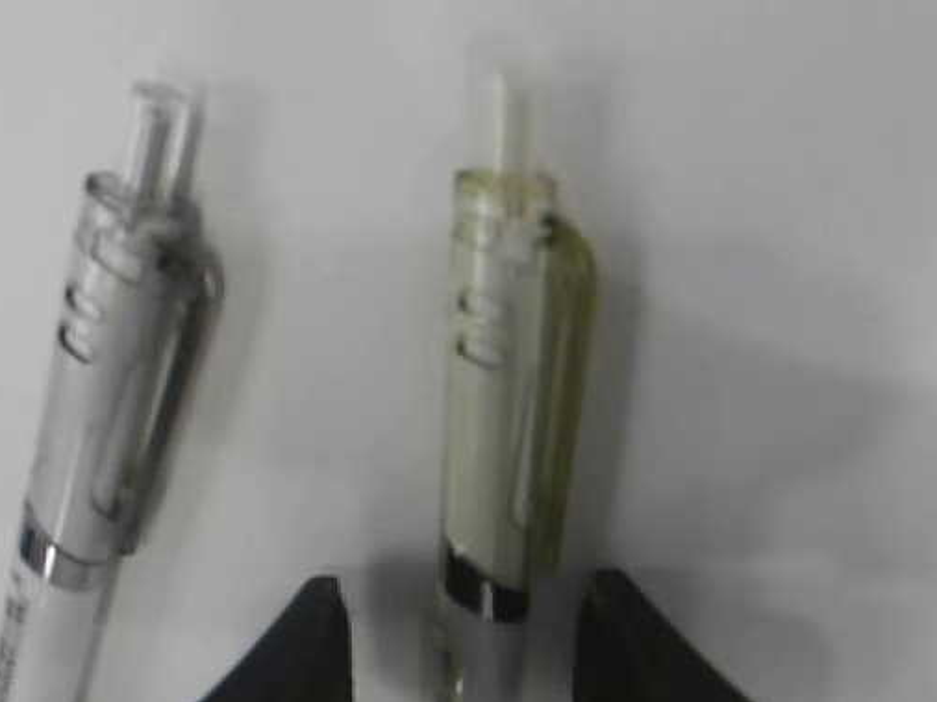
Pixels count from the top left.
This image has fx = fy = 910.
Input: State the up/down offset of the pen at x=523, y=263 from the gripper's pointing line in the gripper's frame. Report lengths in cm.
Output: 4.8 up
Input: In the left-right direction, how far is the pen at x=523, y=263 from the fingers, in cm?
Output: 0.7 to the right
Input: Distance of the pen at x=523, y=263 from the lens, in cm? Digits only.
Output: 9.6
